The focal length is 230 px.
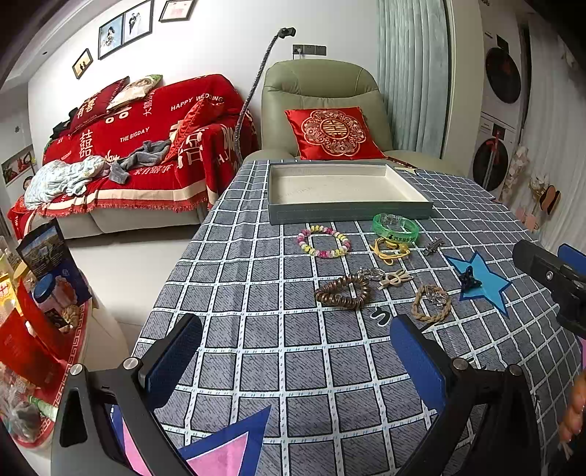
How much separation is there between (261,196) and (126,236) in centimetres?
142.6

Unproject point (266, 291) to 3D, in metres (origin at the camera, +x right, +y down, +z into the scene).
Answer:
(-0.032, 0.046, 0.248)

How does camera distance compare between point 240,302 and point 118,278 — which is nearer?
point 240,302

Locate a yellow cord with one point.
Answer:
(388,250)

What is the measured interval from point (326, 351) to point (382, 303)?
3.32 inches

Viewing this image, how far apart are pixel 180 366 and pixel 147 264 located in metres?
1.278

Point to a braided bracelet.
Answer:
[431,303]

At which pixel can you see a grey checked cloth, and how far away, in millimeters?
[264,322], 216 millimeters

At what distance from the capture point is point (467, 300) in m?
0.220

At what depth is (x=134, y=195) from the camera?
3.063 feet

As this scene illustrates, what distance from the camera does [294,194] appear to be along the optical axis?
0.422 m

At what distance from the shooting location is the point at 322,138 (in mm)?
943

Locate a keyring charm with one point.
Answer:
(388, 276)

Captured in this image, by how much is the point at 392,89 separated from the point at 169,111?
5.183ft

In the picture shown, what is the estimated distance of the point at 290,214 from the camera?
34.0cm

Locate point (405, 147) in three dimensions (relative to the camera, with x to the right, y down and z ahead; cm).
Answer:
(69.0, -65.1, 119.7)

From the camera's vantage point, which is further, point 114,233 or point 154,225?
point 114,233

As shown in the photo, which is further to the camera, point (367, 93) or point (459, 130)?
point (367, 93)

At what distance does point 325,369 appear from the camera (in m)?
0.174

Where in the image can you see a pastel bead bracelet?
(323, 242)

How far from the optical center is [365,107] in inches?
43.12

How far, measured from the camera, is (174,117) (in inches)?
48.34

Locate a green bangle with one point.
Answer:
(395,223)
